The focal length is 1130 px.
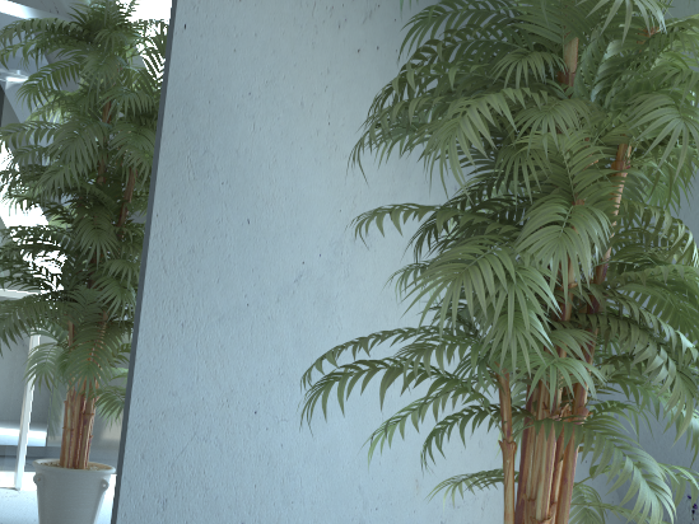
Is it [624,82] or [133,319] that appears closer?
[624,82]

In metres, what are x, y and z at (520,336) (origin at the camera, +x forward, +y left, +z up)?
(1.84, -0.28, -0.12)

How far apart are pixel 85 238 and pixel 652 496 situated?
4.92 feet

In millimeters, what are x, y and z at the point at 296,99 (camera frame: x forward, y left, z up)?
(3141, 148, 446)

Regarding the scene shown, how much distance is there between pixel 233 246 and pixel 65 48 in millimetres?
663

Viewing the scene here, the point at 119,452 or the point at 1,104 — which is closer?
the point at 1,104

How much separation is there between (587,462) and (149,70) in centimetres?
206

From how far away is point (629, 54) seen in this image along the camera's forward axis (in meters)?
2.16

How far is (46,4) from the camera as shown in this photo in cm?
271

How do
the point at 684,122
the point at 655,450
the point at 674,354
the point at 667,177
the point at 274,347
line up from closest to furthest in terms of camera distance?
the point at 684,122 < the point at 674,354 < the point at 667,177 < the point at 274,347 < the point at 655,450

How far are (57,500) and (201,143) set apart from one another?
982 mm

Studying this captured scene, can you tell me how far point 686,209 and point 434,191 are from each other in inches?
29.0

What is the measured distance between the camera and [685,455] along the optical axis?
366cm

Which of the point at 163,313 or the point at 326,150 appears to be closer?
the point at 163,313

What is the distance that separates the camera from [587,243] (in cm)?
196

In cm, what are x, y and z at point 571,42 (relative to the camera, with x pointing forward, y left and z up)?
(228, -44, 43)

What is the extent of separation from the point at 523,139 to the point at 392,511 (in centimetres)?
159

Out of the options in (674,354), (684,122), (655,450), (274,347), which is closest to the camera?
(684,122)

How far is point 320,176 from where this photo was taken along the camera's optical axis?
10.5 feet

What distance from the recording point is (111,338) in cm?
281

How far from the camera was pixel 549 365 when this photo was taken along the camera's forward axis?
209 centimetres

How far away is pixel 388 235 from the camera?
11.0ft

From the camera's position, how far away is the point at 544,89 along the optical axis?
86.0 inches
